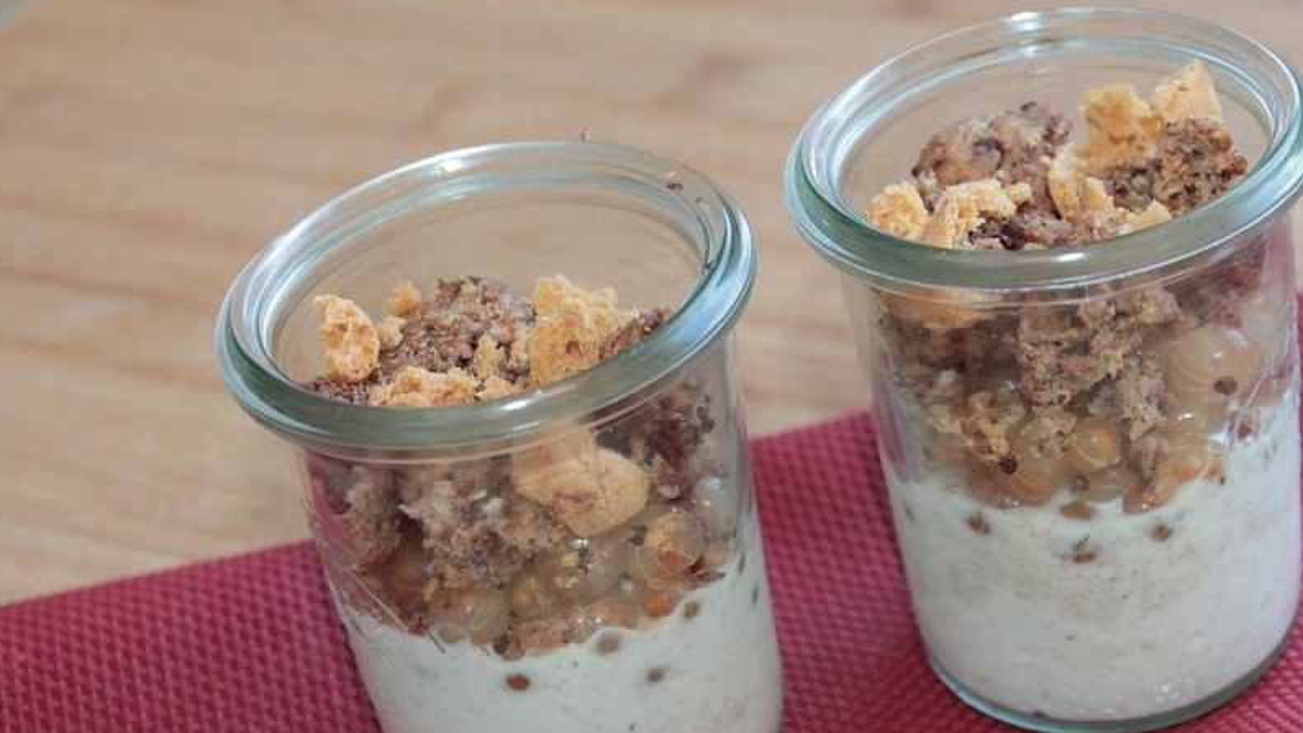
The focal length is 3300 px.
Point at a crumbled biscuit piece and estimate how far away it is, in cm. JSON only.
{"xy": [584, 486], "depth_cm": 39.2}
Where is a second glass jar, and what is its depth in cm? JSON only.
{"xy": [1082, 389], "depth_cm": 39.9}
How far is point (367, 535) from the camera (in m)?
0.402
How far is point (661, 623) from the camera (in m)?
0.411
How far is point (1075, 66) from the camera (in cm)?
44.3
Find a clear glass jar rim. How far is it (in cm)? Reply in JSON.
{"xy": [515, 410], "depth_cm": 38.4}
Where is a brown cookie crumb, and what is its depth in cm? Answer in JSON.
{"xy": [990, 150], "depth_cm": 42.5}
